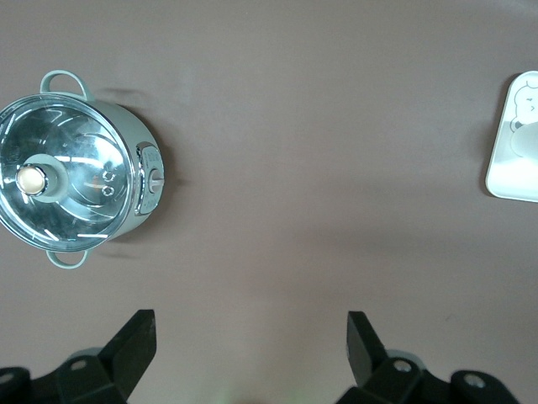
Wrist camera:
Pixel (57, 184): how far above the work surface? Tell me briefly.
Its height is 6.6 inches.

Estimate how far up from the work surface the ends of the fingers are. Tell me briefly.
The drop is 18.2 inches.

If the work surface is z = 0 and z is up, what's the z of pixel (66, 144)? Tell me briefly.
Its height is 3.2 inches.

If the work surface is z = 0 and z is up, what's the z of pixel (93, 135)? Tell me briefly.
It's 2.8 inches up.

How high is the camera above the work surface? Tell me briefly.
The camera is at 24.1 inches.

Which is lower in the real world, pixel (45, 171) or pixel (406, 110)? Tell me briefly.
It's pixel (406, 110).

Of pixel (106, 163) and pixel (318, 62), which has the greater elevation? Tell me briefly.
Pixel (106, 163) is higher.

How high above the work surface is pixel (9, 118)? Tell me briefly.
It's 5.3 inches up.

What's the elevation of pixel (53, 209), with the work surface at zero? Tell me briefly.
It's 3.9 inches up.

